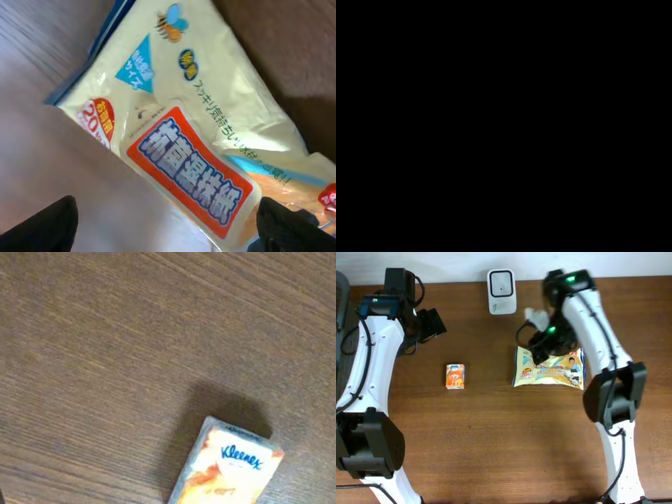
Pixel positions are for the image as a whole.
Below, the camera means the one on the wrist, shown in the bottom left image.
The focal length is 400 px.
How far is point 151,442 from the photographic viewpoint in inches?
10.49

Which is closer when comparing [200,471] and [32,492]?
[200,471]

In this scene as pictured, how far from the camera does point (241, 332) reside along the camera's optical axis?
0.256m

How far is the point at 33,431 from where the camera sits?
26.1 centimetres

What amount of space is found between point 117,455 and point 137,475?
20 millimetres

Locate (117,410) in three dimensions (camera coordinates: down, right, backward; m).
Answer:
(0.021, -0.032, -0.261)

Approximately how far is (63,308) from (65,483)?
0.115 meters

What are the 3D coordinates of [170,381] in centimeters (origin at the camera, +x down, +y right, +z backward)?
(0.2, 0.2, -25.9)

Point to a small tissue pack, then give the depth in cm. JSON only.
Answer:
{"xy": [225, 480], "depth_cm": 24.1}

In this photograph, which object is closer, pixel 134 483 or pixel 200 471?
pixel 200 471

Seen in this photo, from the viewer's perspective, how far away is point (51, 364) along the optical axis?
0.253 metres

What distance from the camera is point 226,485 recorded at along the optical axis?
9.49 inches

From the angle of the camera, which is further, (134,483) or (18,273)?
(134,483)

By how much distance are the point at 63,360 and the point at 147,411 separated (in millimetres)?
62

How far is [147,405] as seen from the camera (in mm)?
261

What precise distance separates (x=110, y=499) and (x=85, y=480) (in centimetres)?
2.2

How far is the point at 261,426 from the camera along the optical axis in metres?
0.269

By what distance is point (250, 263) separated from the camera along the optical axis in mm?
248
